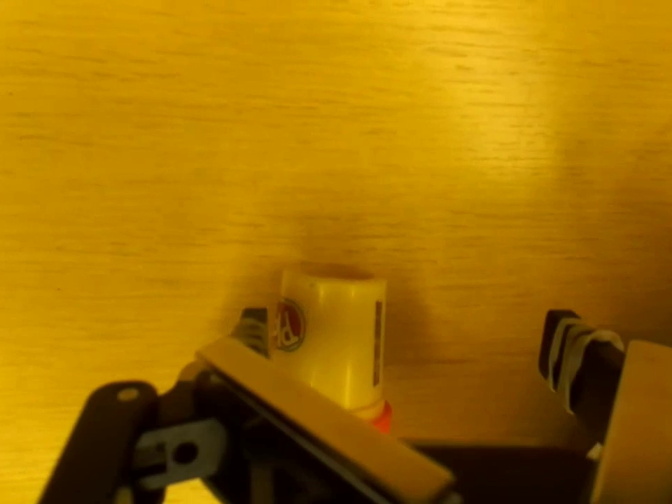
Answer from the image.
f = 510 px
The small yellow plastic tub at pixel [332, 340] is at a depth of 17 cm.
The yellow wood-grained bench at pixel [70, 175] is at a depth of 18 cm.
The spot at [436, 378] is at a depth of 23 cm.
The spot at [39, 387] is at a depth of 20 cm.
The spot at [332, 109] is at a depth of 19 cm.
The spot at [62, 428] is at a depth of 20 cm.
